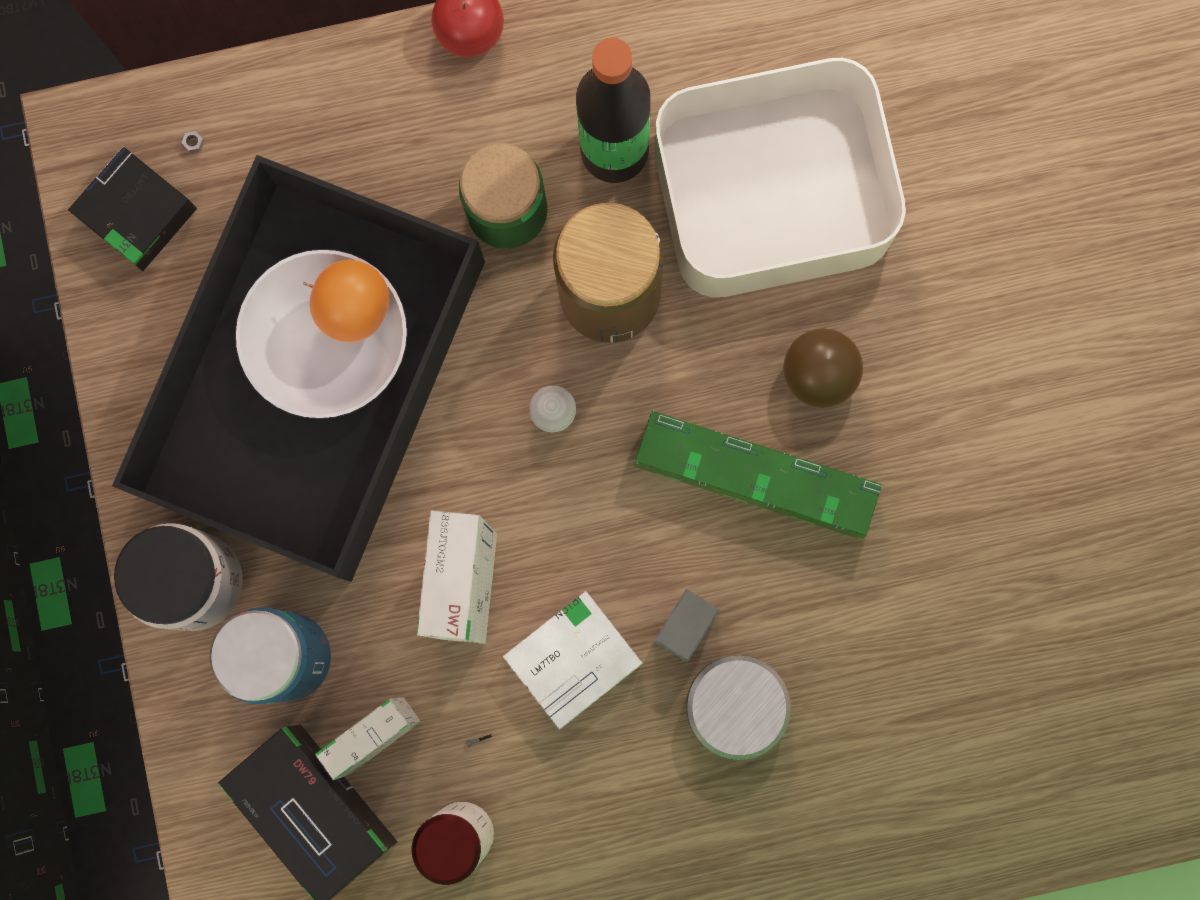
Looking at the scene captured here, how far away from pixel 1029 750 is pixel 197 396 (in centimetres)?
76.8

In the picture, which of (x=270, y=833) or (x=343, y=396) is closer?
(x=270, y=833)

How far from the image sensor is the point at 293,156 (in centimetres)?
152.3

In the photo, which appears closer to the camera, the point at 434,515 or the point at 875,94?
the point at 434,515

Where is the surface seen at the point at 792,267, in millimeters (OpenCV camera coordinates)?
(160, -152, 1438)

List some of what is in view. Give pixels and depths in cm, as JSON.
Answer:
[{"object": "box", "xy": [758, 475], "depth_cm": 144.0}]

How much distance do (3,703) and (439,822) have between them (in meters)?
0.966

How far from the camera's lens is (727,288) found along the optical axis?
4.813 ft

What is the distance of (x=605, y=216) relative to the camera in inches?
53.38

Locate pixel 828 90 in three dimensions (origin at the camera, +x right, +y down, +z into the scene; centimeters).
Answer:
(20.1, -31.6, 151.9)

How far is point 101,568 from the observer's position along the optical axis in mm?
2242

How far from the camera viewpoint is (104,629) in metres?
2.232

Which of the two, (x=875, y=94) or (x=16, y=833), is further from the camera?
(x=16, y=833)

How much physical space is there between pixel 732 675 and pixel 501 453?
10.76 inches

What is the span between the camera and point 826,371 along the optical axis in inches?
56.05

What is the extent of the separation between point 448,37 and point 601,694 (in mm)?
575

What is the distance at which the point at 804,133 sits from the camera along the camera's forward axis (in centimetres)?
151.5

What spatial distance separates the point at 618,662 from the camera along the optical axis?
1.435 metres
